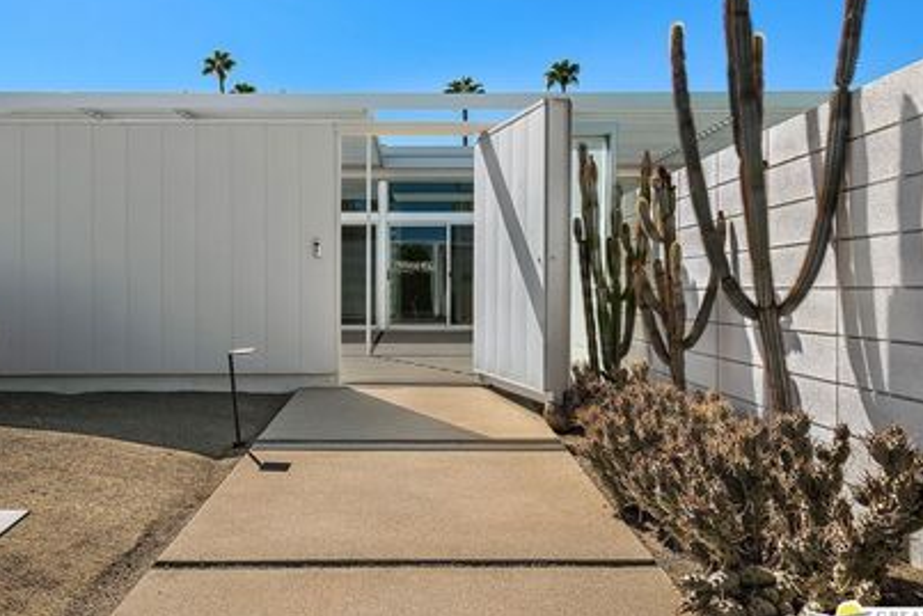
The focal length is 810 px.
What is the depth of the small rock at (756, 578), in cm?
311.9
